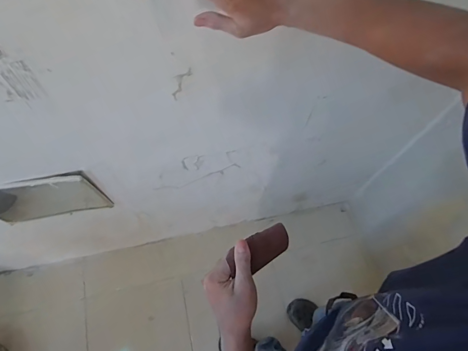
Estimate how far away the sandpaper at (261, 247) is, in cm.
46.0
